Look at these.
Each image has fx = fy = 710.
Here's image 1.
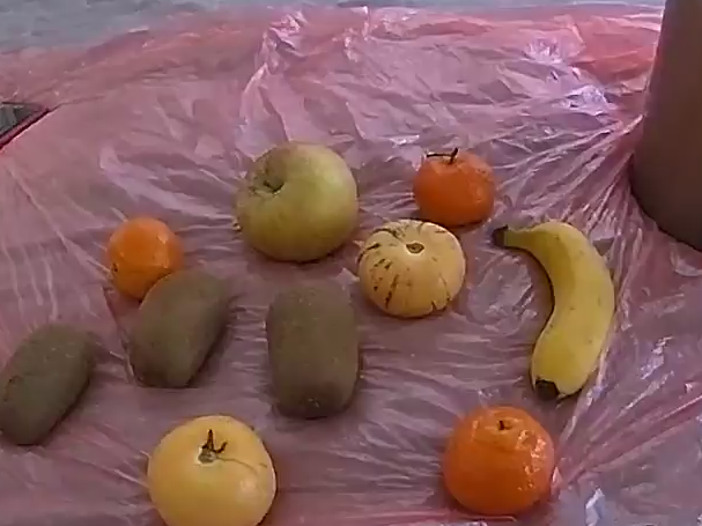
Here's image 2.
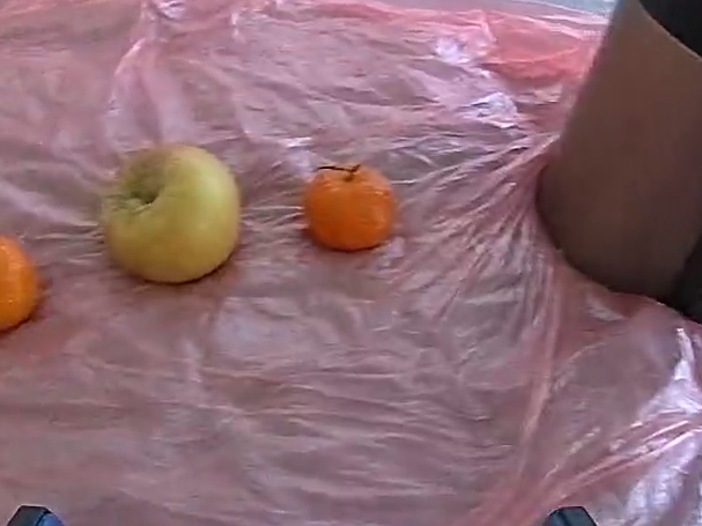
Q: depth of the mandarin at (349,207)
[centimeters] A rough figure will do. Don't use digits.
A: thirty-five centimetres
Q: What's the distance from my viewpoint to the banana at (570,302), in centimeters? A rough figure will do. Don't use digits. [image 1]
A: thirty-three centimetres
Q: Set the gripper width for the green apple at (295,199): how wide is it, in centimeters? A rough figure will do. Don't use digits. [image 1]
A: seven centimetres
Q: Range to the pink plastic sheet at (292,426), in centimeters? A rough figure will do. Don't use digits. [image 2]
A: twenty-eight centimetres
